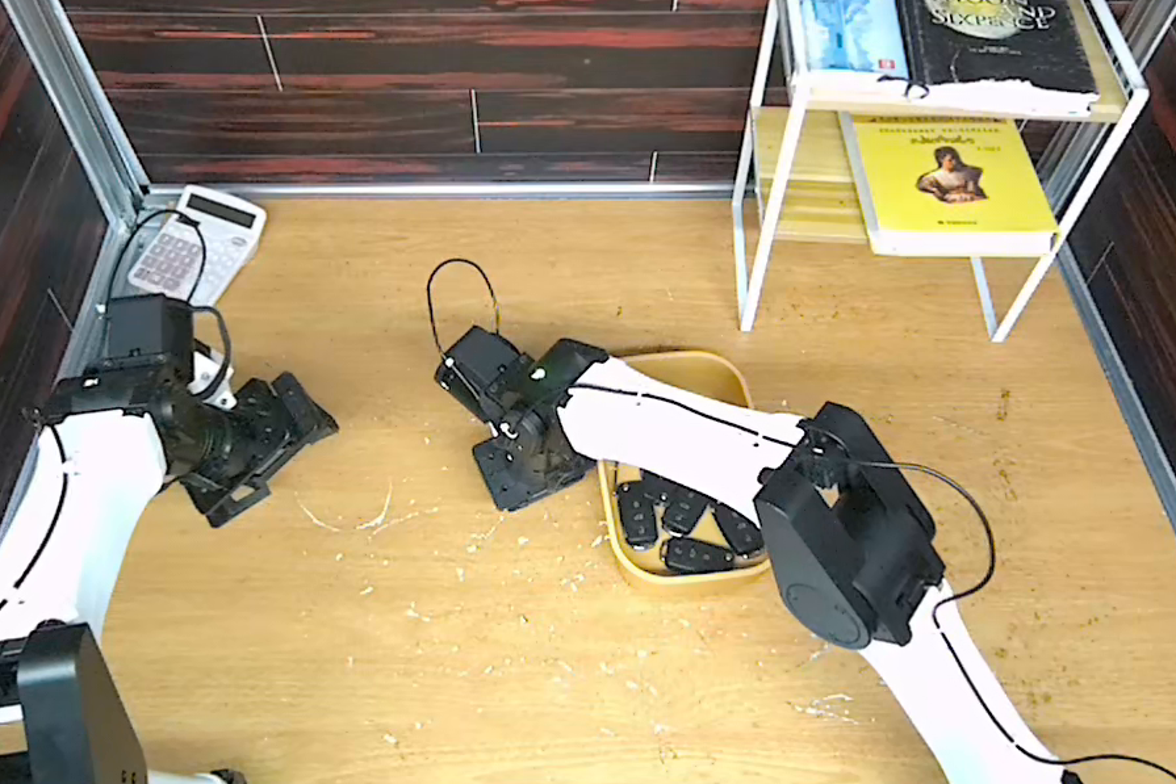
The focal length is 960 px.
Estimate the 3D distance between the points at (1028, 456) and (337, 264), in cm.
80.0
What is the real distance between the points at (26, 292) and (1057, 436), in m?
1.108
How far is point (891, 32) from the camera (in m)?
0.881
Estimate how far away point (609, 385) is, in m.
0.699
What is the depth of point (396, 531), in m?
0.951
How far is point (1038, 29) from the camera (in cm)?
87.5
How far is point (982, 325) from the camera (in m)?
1.102
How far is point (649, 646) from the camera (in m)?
0.875
